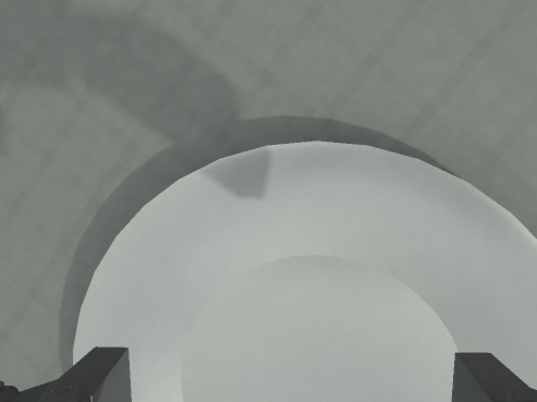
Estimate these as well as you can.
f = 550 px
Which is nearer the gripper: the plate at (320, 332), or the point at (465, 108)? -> The plate.
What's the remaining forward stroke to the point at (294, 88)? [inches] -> 5 inches.
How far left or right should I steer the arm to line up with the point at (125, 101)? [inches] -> Left by 3 inches.
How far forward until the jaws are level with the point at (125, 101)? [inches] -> 5 inches.
